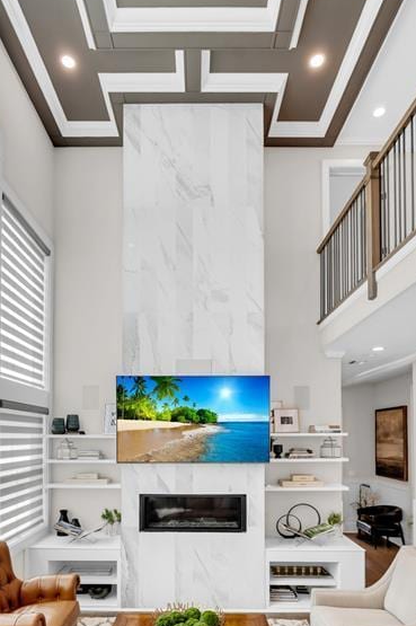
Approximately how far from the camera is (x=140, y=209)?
5.75 metres

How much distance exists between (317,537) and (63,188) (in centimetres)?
421

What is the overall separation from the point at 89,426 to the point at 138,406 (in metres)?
0.99

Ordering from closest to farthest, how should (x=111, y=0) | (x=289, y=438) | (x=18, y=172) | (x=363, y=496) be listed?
(x=111, y=0) < (x=18, y=172) < (x=289, y=438) < (x=363, y=496)

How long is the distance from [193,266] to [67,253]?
1.50m

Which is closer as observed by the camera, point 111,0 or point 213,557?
point 111,0

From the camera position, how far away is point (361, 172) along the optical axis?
671 centimetres

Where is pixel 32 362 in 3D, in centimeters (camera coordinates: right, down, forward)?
(-157, 44, 558)

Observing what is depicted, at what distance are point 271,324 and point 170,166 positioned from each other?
1.85m

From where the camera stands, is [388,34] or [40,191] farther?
[40,191]

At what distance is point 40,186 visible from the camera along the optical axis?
5.91 m

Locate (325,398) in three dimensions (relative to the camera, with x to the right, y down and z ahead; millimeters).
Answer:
(1165, 855, 6305)

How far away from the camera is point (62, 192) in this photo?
6.49 metres

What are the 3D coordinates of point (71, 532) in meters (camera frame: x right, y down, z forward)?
(-1.22, 1.96, 5.53)

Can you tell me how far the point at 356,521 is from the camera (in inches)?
391

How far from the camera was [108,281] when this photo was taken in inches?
252

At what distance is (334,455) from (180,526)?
1.65 meters

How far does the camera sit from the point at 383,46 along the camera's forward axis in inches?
201

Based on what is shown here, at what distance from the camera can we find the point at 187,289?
222 inches

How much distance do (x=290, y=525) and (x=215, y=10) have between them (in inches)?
175

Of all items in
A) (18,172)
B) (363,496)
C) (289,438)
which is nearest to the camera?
(18,172)

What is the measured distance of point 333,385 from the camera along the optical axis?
6.34 meters
